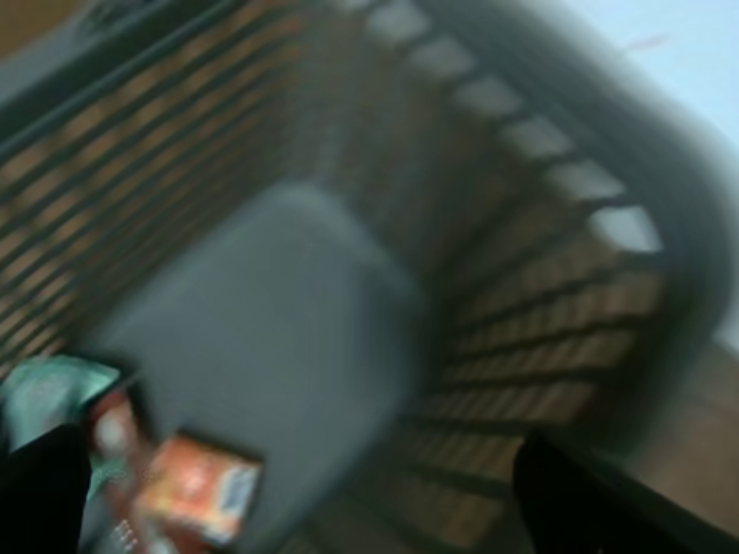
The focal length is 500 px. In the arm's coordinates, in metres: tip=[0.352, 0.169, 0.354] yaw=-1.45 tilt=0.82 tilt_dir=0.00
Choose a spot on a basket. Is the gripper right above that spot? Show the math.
Basket: pixel (337, 205)
Spot straight below the gripper: (245, 460)
Gap right in the image: about 0.077 m
Gap up in the image: about 0.226 m
Image right, in the arm's axes = (cos(yaw), sin(yaw)) = (cos(-1.45), sin(-1.45)) = (0.121, -0.993)
Image up, in the arm's axes = (-sin(yaw), cos(yaw)) = (0.993, 0.121)
Move = gap right * image right + gap up * image up = 0.077 * (0.121, -0.993) + 0.226 * (0.993, 0.121) = (0.234, -0.049) m
Goal = tip + move = (0.352, 0.169) + (0.234, -0.049) = (0.586, 0.120) m
Distance to move = sqrt(0.234^2 + (-0.049)^2) = 0.239 m
Lined up (within 0.02 m)? 0.239 >= 0.02, so no
